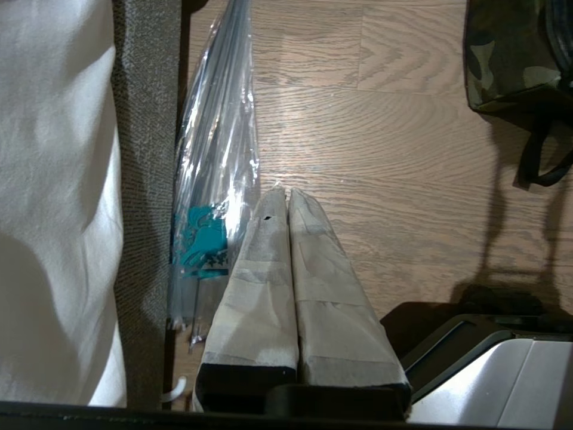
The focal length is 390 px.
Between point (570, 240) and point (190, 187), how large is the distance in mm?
598

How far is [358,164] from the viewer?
2.045ft

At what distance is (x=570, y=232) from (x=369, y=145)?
0.346 m

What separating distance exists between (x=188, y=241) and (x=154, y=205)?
0.128m

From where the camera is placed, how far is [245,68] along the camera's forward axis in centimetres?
58.4

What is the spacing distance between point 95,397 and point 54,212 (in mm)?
145

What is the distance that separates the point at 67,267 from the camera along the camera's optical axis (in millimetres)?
204

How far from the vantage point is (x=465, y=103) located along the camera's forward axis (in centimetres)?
63.0

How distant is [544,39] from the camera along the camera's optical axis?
1.576ft

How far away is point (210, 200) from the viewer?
0.524 metres

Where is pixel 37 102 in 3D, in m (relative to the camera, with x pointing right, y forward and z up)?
(-0.122, 0.179, 0.055)

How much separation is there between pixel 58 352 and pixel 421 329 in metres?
0.576

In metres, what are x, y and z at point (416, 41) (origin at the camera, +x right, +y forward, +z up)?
(0.200, 0.621, 0.268)

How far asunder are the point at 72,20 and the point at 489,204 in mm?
622

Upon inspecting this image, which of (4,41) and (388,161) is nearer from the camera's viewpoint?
(4,41)

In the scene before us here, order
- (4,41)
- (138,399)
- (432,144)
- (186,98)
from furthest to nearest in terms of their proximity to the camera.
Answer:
1. (432,144)
2. (186,98)
3. (138,399)
4. (4,41)

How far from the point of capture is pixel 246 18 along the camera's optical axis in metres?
0.589

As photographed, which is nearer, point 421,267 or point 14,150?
point 14,150

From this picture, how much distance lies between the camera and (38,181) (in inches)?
7.08

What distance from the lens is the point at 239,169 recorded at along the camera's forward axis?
55.5 centimetres

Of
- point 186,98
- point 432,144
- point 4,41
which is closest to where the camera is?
point 4,41

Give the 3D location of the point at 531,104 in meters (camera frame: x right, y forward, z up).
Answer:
(0.336, 0.566, 0.152)

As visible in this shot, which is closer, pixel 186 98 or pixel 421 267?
pixel 186 98
